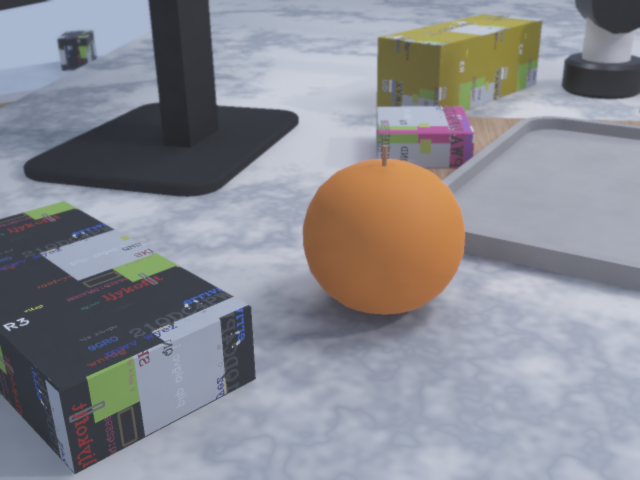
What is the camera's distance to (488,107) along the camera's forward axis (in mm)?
757

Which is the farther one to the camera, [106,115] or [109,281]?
[106,115]

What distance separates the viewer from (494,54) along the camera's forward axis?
0.753 metres

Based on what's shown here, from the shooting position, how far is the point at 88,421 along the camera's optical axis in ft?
0.907

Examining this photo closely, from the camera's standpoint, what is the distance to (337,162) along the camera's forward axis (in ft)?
1.992

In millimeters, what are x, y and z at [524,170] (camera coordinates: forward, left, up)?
(569, -156, 53)

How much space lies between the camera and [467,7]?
144.3 centimetres

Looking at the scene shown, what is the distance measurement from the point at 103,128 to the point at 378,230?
41.3 centimetres

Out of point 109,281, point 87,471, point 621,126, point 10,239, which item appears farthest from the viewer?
point 621,126

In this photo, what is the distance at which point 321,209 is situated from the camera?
35.8 cm

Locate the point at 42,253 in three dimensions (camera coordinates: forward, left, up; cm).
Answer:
(36.7, 13.7, -0.7)

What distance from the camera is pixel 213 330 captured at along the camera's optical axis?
0.306 m

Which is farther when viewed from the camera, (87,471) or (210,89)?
(210,89)

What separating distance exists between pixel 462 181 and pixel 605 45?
1.124 feet

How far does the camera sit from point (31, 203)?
0.536 metres

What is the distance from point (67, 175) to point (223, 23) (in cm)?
81.7

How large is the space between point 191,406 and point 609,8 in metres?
0.630

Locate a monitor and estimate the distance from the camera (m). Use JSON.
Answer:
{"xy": [187, 121], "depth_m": 0.608}
